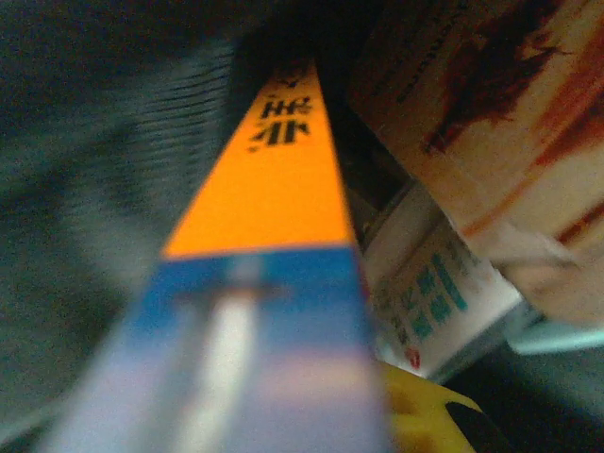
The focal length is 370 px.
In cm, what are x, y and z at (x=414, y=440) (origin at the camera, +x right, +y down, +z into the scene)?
(1.7, 3.3, 5.6)

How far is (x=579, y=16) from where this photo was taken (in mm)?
82

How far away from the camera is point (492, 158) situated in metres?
0.096

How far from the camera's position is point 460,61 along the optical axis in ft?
0.368

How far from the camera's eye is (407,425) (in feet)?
0.192

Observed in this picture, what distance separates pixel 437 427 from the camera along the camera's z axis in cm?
5.7

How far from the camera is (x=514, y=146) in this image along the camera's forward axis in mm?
91

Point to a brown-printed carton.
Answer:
(491,123)

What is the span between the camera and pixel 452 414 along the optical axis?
0.060m

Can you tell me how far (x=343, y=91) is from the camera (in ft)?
0.533
